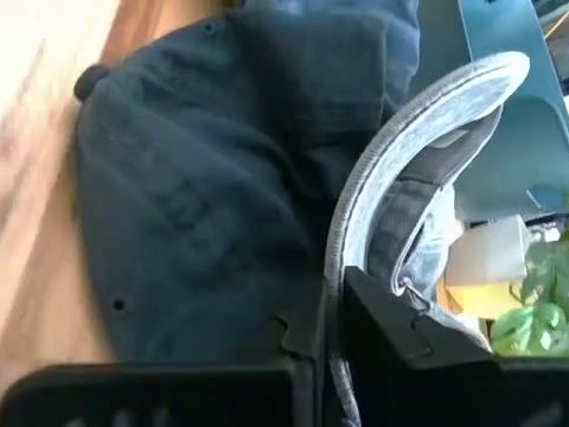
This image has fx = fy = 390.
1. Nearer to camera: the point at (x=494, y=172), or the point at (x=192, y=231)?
the point at (x=192, y=231)
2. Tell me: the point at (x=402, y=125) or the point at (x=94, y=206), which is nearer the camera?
the point at (x=402, y=125)
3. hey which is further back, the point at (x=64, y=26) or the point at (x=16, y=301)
the point at (x=64, y=26)
